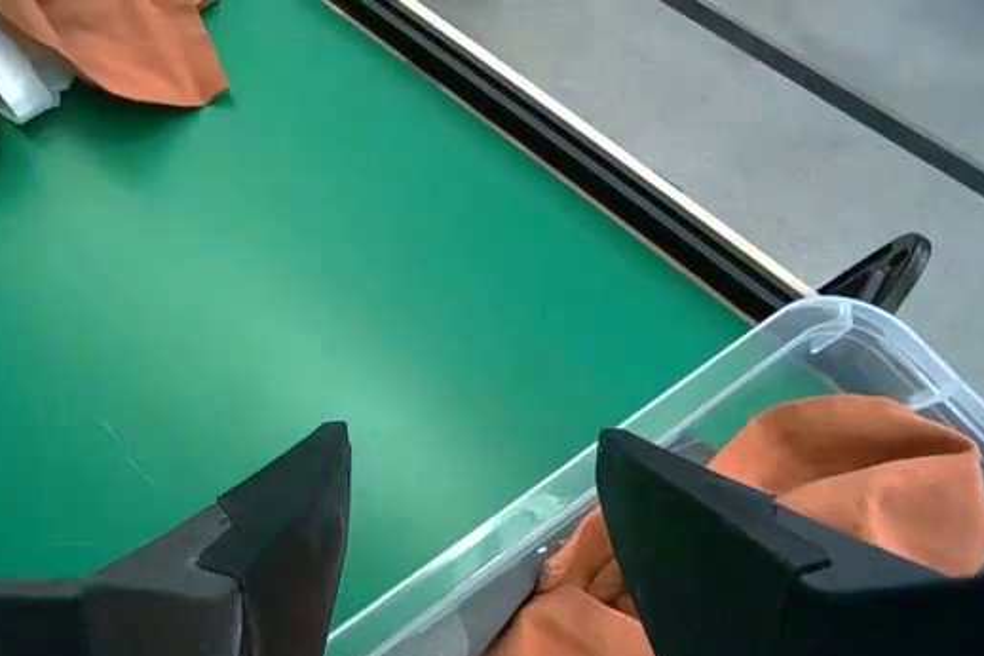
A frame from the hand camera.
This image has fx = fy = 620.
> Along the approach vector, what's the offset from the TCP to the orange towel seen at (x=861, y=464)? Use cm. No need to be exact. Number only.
10
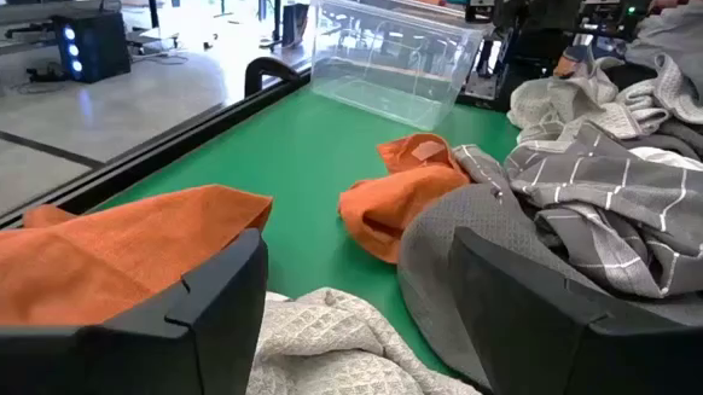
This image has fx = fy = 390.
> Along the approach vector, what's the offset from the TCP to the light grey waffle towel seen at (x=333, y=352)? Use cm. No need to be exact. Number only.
7
